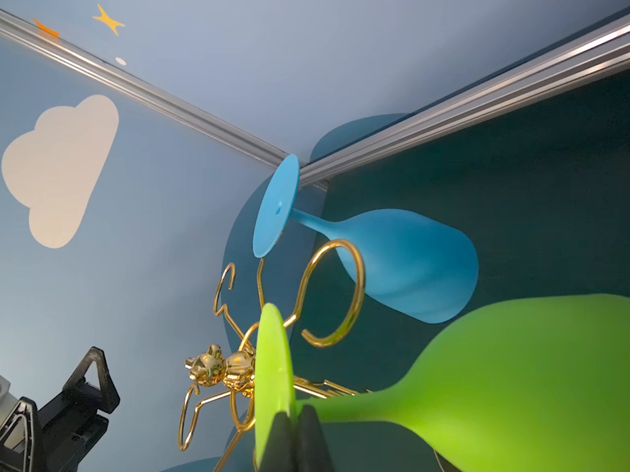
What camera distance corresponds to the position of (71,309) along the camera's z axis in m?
0.641

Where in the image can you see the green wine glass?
(582, 405)

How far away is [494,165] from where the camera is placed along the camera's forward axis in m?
0.473

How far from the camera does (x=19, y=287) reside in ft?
1.969

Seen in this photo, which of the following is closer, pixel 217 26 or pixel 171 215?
pixel 217 26

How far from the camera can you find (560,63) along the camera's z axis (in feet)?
1.150

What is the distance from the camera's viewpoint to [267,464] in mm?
76

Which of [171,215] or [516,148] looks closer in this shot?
[516,148]

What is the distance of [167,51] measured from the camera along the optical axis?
22.30 inches

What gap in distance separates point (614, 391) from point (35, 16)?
2.830 feet

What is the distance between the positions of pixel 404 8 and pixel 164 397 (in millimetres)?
804

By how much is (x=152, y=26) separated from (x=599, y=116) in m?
0.607

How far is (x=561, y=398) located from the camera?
0.381ft

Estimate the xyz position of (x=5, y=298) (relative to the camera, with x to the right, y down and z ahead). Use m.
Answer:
(-0.591, 0.112, 0.589)

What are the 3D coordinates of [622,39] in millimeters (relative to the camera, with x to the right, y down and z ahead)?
(263, -158, 311)

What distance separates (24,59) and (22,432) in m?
0.661

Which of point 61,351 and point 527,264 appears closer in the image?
point 527,264

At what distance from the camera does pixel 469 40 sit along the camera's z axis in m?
0.416
